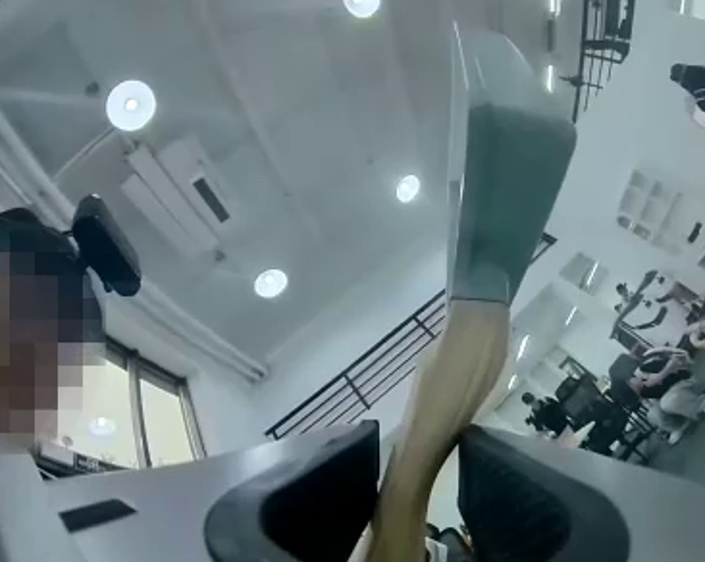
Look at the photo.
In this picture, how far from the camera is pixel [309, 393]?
About 4.47 meters.
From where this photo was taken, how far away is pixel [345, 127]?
About 4.52 meters.
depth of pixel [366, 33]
About 3.78 meters.
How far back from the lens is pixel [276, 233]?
About 4.94 meters.
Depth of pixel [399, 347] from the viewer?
About 4.48 meters.
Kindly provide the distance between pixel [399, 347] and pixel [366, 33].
About 4.97 meters.
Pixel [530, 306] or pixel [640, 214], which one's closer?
Pixel [640, 214].
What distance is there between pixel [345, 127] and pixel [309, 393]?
About 4.28 meters.
